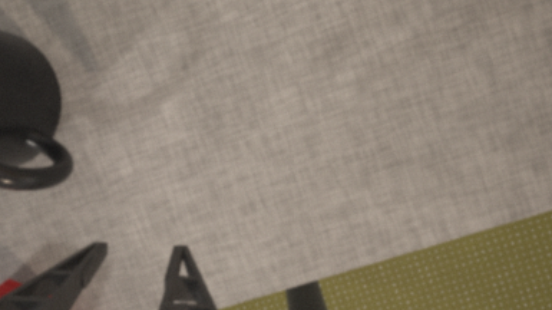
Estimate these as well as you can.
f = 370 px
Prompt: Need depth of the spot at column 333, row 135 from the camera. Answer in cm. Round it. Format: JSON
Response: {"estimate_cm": 22}

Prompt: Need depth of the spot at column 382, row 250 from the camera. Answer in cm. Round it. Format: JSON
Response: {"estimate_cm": 23}

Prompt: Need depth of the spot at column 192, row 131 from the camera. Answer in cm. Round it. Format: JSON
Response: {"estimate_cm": 21}

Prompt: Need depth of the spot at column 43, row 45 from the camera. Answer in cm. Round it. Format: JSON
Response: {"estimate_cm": 20}

